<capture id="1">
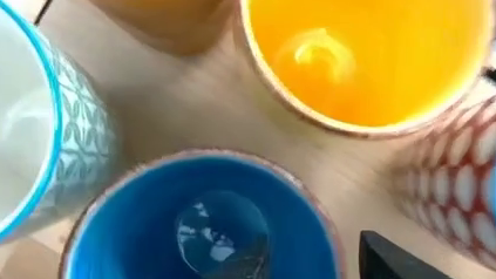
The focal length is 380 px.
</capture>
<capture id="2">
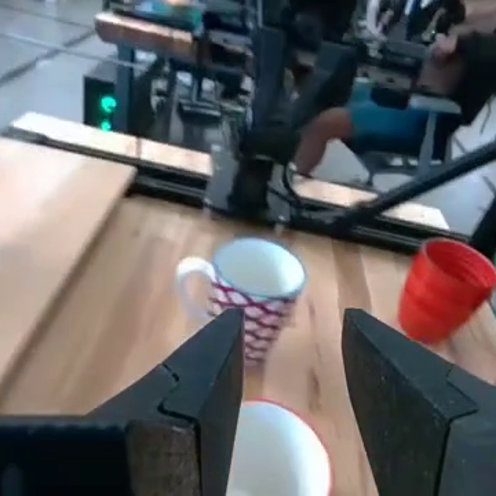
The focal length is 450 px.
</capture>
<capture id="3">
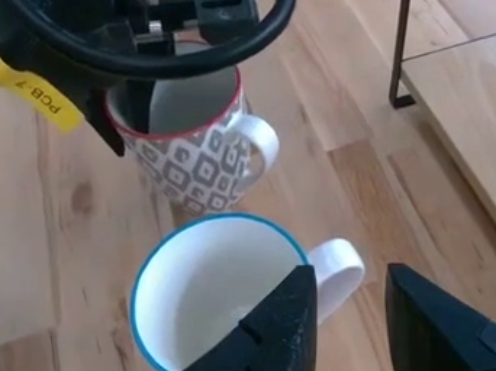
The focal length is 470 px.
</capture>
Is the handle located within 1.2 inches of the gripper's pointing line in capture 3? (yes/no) no
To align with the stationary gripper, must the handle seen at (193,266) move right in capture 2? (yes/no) yes
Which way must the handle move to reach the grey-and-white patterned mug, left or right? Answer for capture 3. left
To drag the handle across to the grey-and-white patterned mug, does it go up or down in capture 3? up
